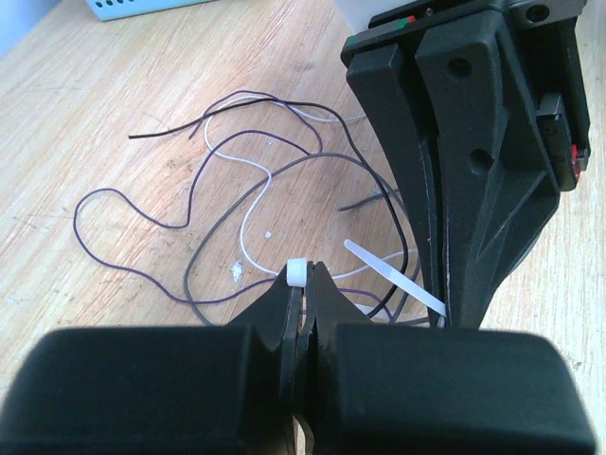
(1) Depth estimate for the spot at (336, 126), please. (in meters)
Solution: 0.320 m
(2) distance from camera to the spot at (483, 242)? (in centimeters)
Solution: 14.9 cm
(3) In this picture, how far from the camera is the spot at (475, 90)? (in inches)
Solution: 4.4 in
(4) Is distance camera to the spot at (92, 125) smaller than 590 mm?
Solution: yes
